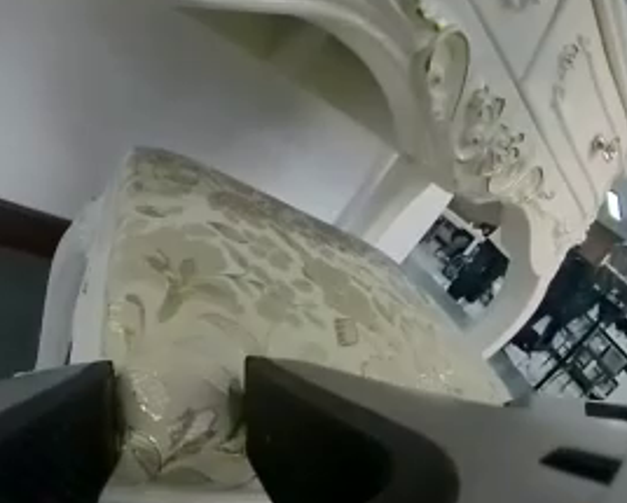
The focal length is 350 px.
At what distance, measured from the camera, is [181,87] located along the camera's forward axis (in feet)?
1.698

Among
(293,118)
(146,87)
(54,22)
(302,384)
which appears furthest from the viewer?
(293,118)

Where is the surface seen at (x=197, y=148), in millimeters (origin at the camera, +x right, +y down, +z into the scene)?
(-211, -194, 623)

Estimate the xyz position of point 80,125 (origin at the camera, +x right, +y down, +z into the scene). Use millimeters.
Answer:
(-382, -211, 477)

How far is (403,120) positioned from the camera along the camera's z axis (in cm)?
22.8

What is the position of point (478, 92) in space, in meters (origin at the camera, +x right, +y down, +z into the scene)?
(0.108, -0.094, 0.215)

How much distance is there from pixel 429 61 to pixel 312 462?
0.181 m

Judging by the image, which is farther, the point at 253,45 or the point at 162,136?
the point at 162,136

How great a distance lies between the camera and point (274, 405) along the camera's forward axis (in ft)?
0.297

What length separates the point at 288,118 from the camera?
659mm

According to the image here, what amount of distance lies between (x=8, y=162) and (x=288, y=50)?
522 mm

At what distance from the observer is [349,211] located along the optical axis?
91.1 cm

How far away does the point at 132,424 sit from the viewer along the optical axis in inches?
3.35

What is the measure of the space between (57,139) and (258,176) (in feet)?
1.364

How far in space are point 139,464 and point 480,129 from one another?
0.858 feet

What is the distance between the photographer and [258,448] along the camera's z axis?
3.85 inches

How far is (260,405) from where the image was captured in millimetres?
96

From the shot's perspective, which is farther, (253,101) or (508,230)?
(253,101)

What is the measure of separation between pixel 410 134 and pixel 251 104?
0.443 metres

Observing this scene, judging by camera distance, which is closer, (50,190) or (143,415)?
(143,415)

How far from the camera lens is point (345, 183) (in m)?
0.872

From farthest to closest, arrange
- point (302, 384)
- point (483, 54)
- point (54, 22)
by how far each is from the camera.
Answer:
point (54, 22) > point (483, 54) > point (302, 384)
